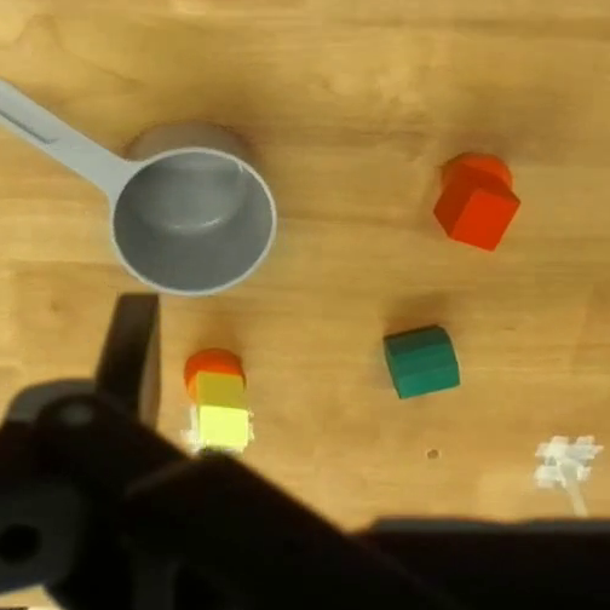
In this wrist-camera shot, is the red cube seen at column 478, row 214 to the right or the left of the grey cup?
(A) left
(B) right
(B) right
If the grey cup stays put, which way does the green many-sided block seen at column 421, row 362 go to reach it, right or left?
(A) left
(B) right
(A) left
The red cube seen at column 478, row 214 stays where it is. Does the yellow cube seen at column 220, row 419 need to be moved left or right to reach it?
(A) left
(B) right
(B) right
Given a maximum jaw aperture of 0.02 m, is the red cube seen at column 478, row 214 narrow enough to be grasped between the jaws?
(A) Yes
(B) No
(B) No
